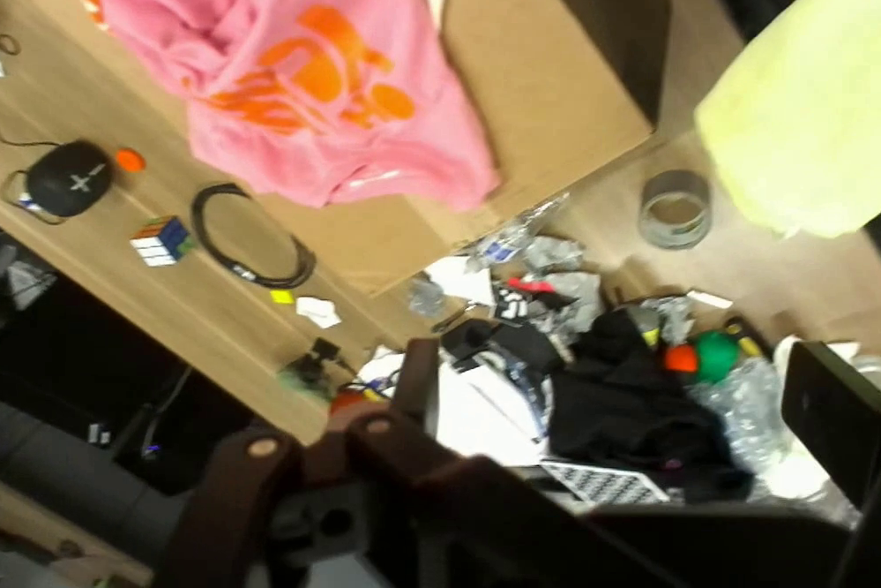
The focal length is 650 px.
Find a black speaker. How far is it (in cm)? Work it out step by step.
Location: (71, 177)
Edge pixels: (39, 205), (101, 150)
Apparent size = sqrt((101 - 39)^2 + (205 - 150)^2) = 83 px
True size: about 12.0 cm
Distance from the camera = focal length * true size / apparent size = 650 * 12.0 / 83 = 94.0 cm
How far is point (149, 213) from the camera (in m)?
1.098
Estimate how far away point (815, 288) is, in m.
0.861
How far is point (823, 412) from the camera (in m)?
0.143
